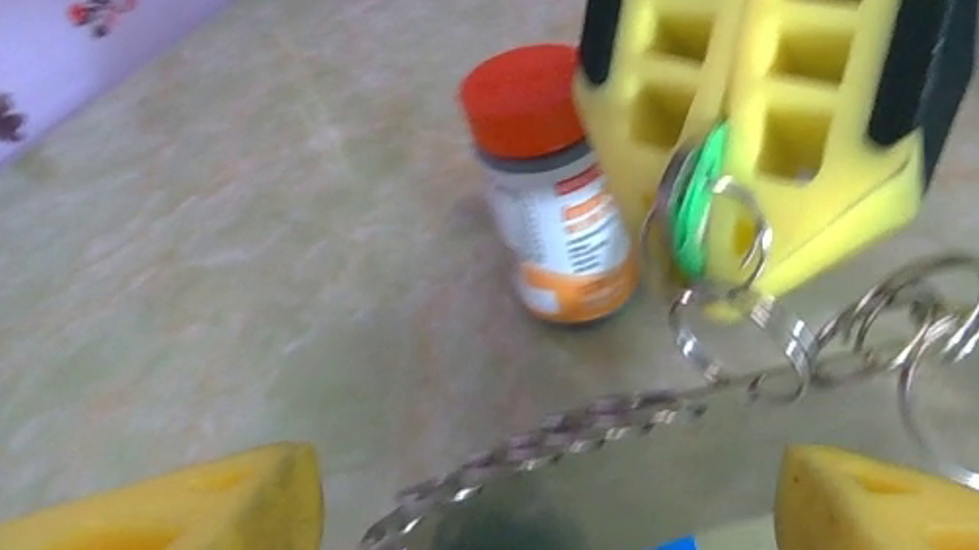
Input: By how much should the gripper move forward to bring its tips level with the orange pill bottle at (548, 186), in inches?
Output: Estimated 6.9 in.
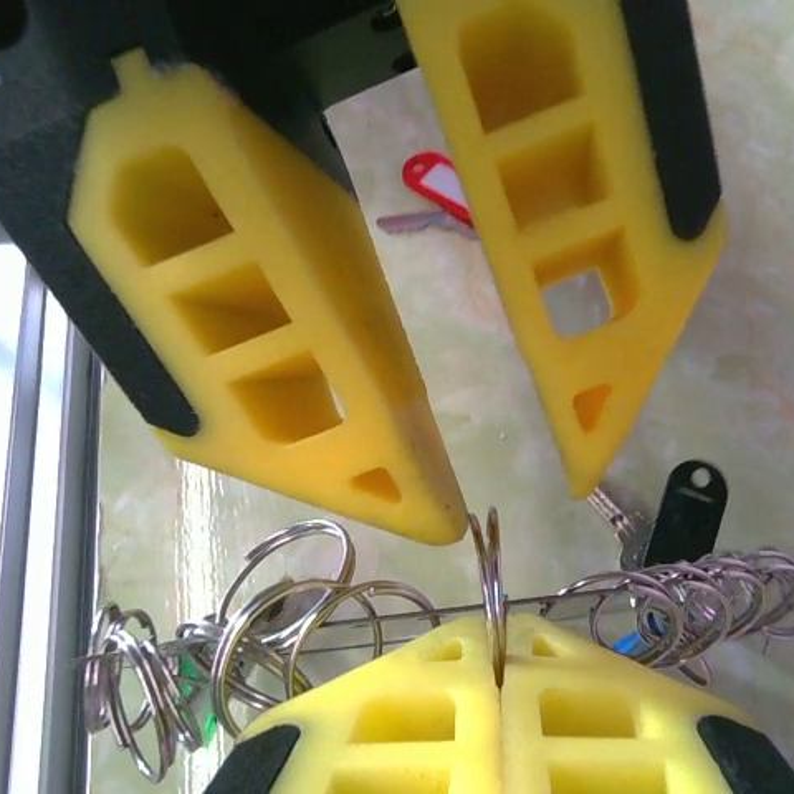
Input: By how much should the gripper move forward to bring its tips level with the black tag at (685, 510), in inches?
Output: Estimated 4.6 in.
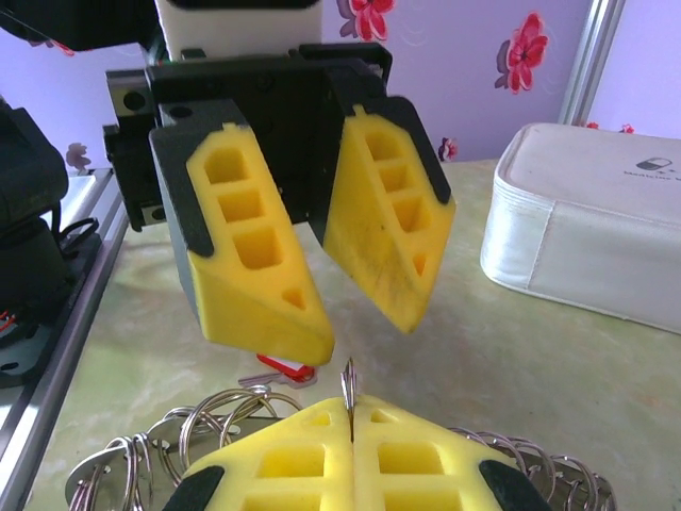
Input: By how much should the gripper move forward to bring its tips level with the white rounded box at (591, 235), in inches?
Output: Estimated 8.8 in.
